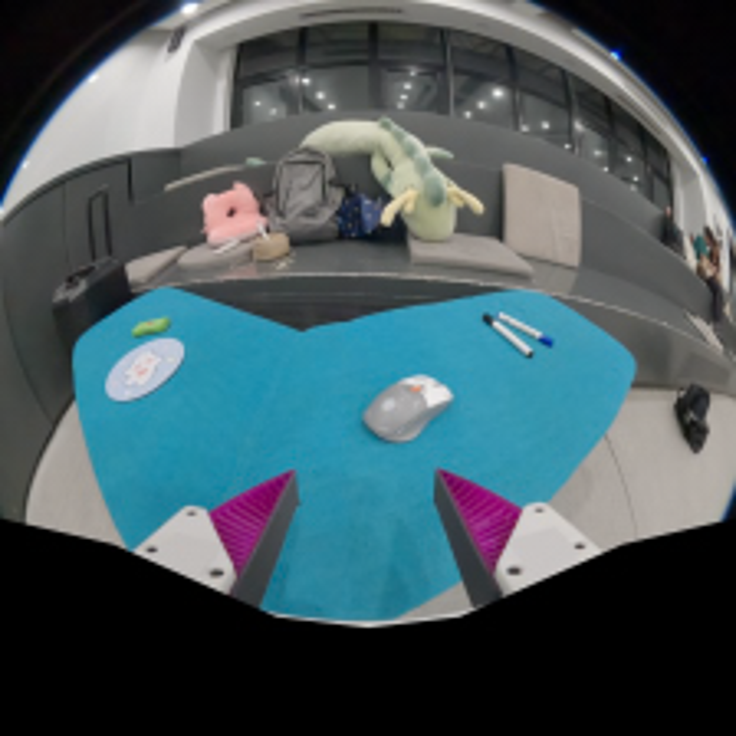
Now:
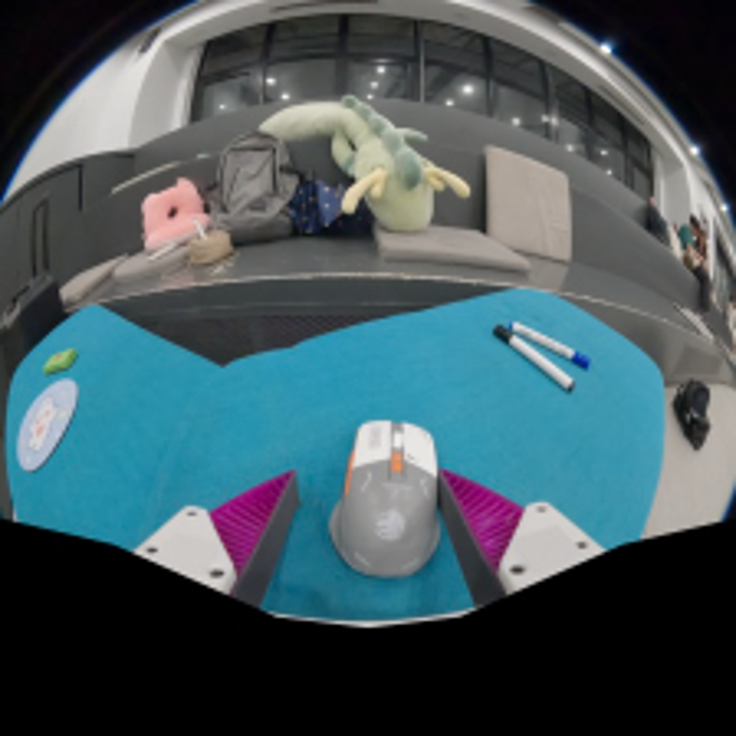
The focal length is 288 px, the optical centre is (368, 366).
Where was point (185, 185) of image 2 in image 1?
[241, 189]
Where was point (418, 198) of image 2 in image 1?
[443, 214]
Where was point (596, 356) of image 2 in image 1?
[562, 340]
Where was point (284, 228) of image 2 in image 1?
[332, 232]
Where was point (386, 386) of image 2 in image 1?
[407, 344]
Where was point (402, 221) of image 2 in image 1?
[429, 232]
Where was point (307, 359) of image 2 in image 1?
[359, 328]
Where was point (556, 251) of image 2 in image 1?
[566, 258]
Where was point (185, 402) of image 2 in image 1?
[283, 348]
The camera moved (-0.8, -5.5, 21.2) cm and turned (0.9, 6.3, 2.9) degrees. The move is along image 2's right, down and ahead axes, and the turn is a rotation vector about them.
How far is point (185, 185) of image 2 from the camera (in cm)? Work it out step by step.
Match in image 1: (241, 189)
Lens distortion: too large to triangulate
Depth ≈ 81.8 cm
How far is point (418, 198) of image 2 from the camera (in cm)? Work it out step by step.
Match in image 1: (443, 214)
Lens distortion: too large to triangulate
Depth ≈ 75.5 cm
